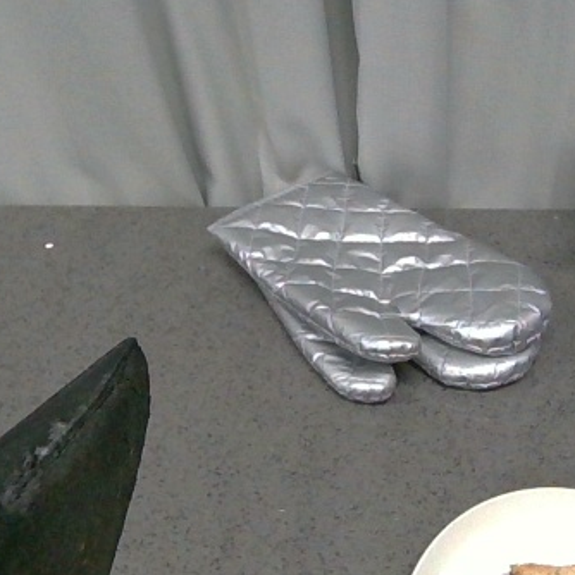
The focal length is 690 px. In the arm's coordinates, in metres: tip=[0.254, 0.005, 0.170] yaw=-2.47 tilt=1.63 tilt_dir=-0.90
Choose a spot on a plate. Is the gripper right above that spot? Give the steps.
Plate: at (501, 570)
Where the gripper would land: below the image
Offset right in the image ≈ 0.072 m
Offset up in the image ≈ 0.161 m
Image right, in the arm's axes = (cos(yaw), sin(yaw)) = (cos(-2.47), sin(-2.47)) = (-0.783, -0.622)
Image up, in the arm's axes = (-sin(yaw), cos(yaw)) = (0.622, -0.783)
Move = offset right · image right + offset up · image up = 0.072 · (-0.783, -0.622) + 0.161 · (0.622, -0.783) = (0.044, -0.171) m
Target = tip + move = (0.254, 0.005) + (0.044, -0.171) = (0.298, -0.166) m
Distance to move = √(0.044² + (-0.171)²) = 0.177 m
Lined up (within 0.02 m)? 0.177 ≥ 0.02, so no
